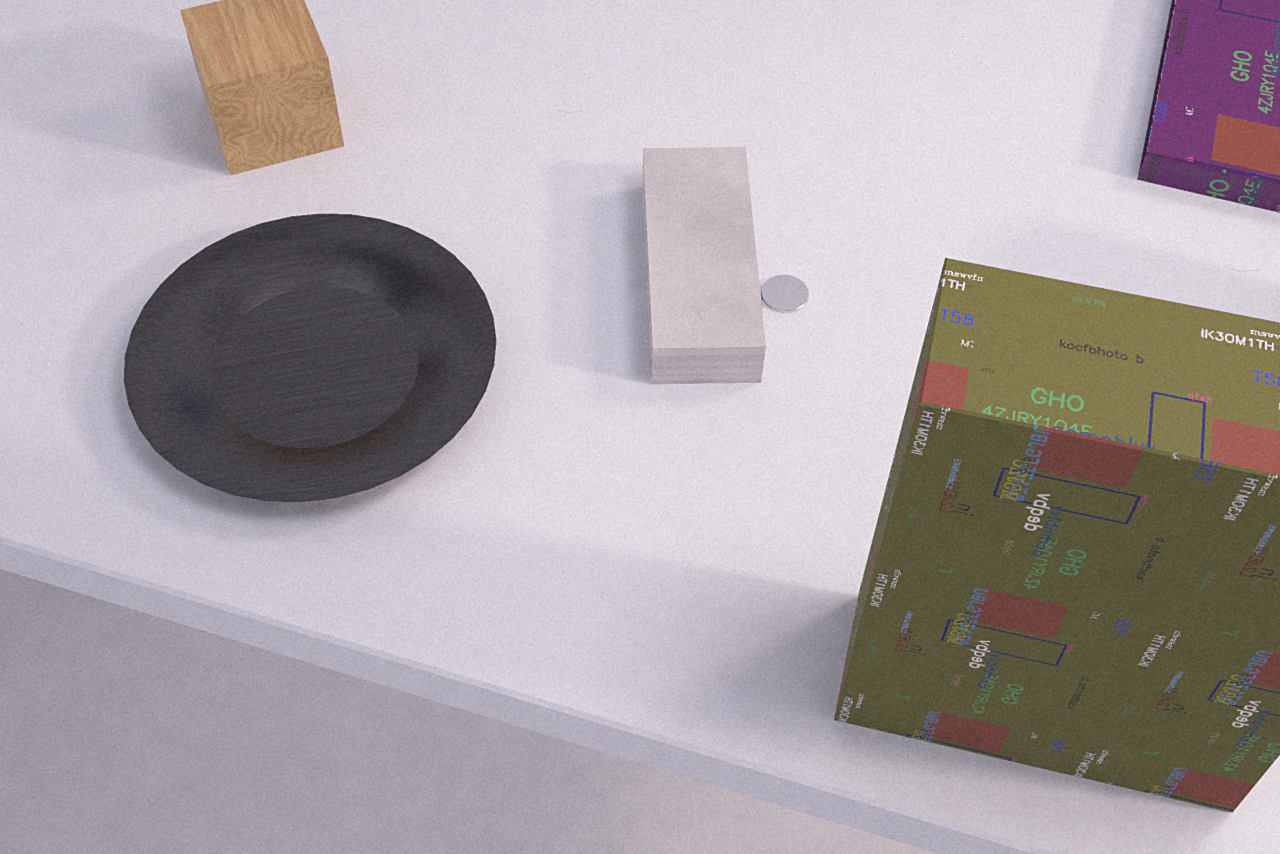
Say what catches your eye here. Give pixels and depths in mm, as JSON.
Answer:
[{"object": "box", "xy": [1081, 540], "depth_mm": 495}, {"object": "coin", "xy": [785, 293], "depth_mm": 759}]

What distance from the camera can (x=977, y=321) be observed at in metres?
0.48

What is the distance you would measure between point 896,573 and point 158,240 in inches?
16.69

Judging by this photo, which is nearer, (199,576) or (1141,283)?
(199,576)

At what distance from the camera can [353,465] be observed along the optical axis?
0.69 meters

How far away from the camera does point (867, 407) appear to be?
0.72 meters

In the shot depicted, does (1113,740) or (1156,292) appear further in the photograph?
(1156,292)

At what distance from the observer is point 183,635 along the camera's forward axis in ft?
4.92

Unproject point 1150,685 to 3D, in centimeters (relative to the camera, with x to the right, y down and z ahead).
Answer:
(17.7, 9.0, 55.2)

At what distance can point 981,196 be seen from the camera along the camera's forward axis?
802mm

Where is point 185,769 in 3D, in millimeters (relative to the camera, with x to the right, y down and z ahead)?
(-406, 306, 1422)

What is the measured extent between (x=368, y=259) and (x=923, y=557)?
13.53 inches

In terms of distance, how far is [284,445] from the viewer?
70.0cm

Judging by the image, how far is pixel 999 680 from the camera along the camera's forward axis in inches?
22.64

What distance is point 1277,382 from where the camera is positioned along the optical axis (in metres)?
0.47

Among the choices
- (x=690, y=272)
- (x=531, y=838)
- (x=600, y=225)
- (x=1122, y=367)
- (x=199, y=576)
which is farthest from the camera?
(x=531, y=838)

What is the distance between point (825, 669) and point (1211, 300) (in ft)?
0.92

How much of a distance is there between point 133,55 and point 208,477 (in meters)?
0.30
